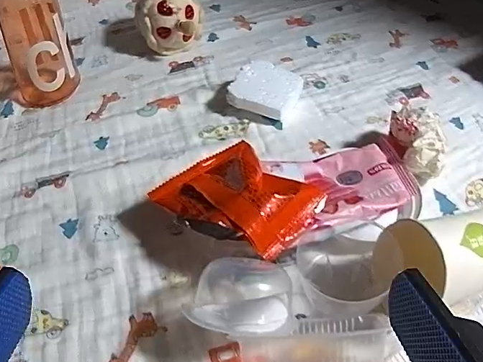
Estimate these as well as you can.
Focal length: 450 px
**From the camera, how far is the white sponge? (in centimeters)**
Approximately 41.8 centimetres.

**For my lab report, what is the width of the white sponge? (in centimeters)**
Approximately 6.2 centimetres.

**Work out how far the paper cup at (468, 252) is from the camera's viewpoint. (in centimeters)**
Approximately 21.4 centimetres.

